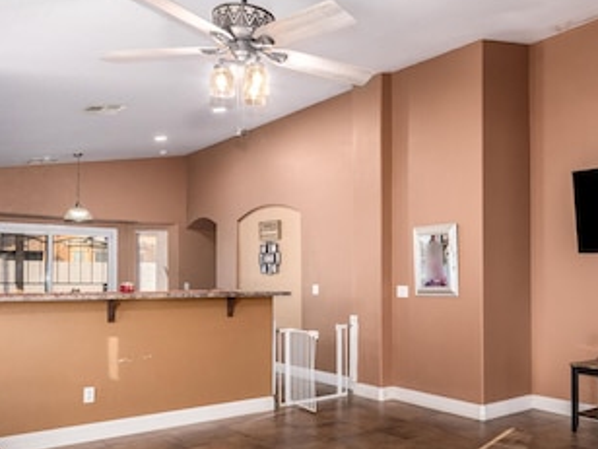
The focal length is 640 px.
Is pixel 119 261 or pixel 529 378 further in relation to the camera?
pixel 119 261

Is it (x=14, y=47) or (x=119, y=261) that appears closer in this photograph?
(x=14, y=47)

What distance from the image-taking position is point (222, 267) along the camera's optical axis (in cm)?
965

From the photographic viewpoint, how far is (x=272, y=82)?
641cm

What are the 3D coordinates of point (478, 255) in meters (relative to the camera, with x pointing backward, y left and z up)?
(-5.19, -1.52, -0.26)

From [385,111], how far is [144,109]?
2.66 m

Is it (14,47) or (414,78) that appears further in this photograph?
(414,78)

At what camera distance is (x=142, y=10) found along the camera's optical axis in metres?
4.40

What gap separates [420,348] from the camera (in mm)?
5805

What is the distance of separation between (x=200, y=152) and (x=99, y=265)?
8.15 feet

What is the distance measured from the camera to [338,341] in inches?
246

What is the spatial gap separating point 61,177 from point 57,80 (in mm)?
4577

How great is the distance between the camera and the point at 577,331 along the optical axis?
16.3 ft

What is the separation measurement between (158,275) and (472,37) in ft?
23.6

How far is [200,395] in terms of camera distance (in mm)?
5351

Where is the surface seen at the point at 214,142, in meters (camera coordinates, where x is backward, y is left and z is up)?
(-9.75, 1.19, 1.17)

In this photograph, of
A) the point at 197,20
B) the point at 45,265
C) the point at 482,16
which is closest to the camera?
the point at 197,20

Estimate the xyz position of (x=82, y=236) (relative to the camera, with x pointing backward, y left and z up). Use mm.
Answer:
(-10687, 3376, -224)

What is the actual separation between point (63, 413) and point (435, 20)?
401 centimetres

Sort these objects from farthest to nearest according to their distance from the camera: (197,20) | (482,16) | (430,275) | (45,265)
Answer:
1. (45,265)
2. (430,275)
3. (482,16)
4. (197,20)

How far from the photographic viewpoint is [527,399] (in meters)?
5.32

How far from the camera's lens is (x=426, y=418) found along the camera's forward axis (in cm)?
520

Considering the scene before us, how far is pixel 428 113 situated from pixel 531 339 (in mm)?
2255
